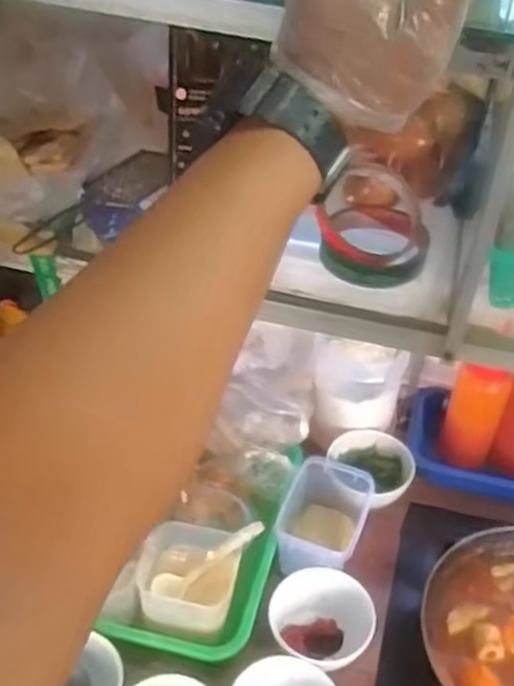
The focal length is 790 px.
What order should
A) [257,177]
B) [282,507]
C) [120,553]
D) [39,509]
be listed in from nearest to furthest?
[39,509] < [120,553] < [257,177] < [282,507]

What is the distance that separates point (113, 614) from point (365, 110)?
0.515 metres

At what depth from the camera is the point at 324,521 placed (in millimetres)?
826

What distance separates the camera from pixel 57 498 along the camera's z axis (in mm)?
265

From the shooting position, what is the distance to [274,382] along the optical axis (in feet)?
2.842

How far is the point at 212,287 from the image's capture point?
0.323m

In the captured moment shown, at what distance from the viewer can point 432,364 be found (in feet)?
3.101

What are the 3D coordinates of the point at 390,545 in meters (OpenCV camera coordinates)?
(0.141, 0.214, 0.829)

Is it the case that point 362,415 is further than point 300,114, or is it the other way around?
point 362,415

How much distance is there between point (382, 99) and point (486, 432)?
587 millimetres

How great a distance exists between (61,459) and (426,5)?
0.815 ft

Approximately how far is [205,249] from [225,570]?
458mm

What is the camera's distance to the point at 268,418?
84.3 centimetres

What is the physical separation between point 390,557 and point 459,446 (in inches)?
6.40

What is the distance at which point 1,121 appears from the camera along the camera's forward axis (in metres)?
0.623

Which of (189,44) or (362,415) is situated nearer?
(189,44)

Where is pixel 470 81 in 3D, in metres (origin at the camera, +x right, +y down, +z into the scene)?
(0.172, -0.209, 0.629)

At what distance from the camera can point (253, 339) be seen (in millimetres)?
880

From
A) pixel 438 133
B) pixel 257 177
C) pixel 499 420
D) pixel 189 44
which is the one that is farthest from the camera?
pixel 499 420

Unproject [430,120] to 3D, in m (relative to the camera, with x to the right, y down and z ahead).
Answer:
(0.137, -0.176, 0.622)

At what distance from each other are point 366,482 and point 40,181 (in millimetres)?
431

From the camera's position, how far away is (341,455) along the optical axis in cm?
87.6

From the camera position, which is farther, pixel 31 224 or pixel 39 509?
pixel 31 224
